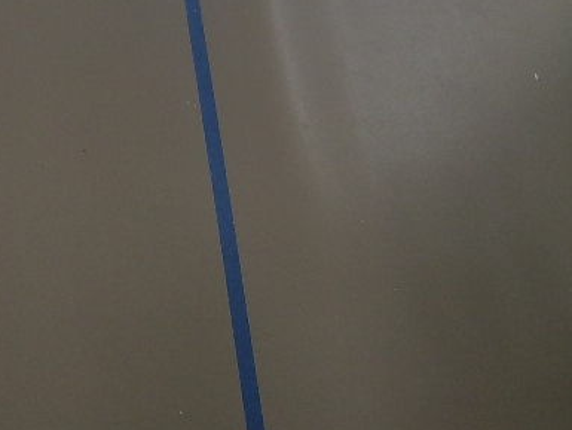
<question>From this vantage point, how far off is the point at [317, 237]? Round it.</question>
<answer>It's 17 inches away.</answer>
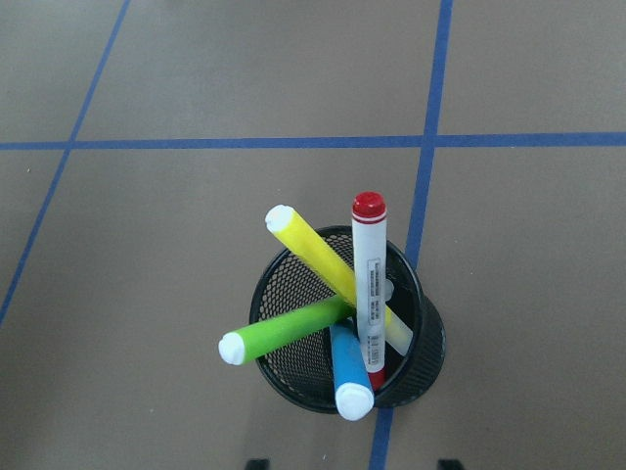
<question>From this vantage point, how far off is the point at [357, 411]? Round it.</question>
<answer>It's 7 inches away.</answer>
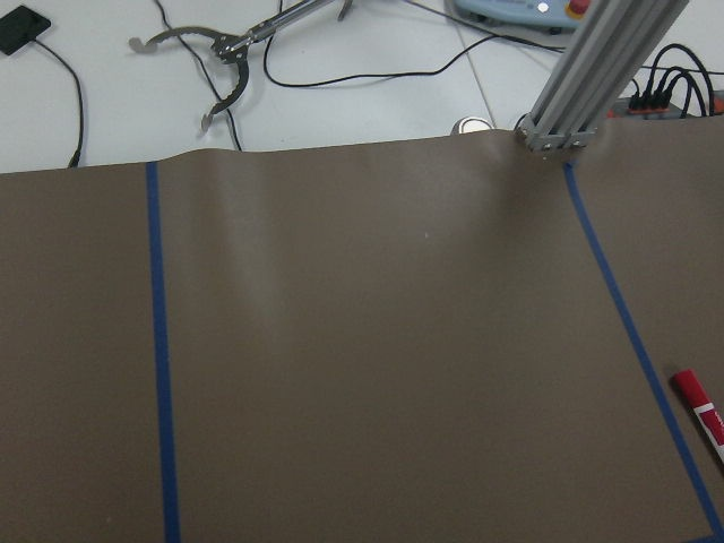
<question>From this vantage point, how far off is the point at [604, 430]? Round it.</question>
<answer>It's 17 inches away.</answer>
